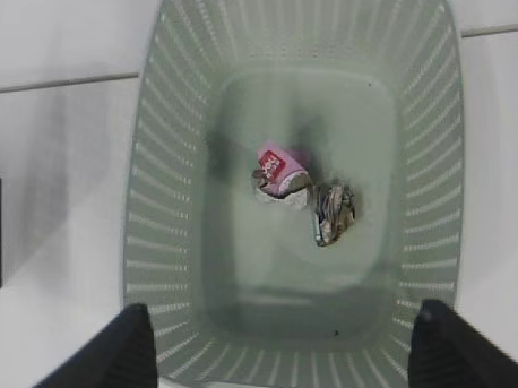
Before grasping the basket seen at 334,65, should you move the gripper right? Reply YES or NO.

YES

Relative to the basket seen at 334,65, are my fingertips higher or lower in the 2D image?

The fingertips are lower in the 2D image.

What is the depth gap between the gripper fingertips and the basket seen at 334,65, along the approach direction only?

Around 0.259 m forward.

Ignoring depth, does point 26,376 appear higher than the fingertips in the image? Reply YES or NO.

NO.

